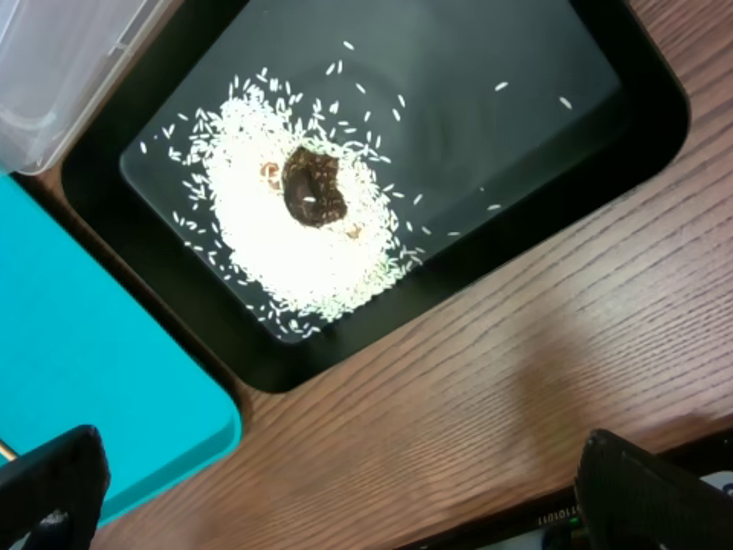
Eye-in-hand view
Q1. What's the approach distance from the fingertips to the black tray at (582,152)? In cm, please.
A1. About 17.3 cm along the axis.

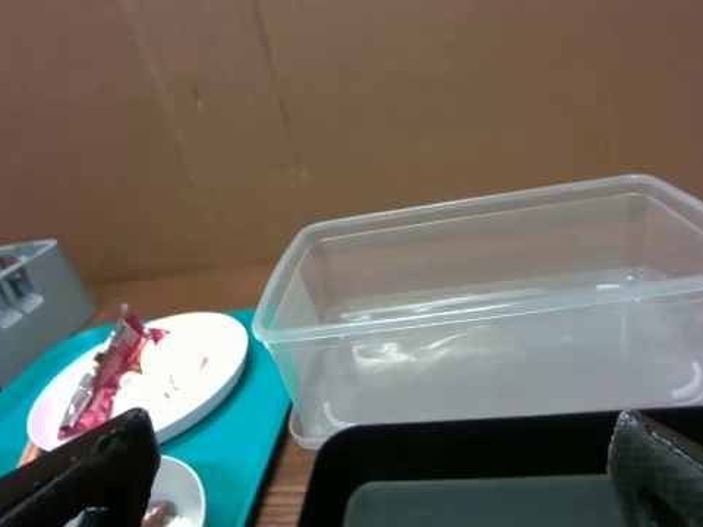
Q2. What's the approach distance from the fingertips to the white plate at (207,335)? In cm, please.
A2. About 33.0 cm along the axis.

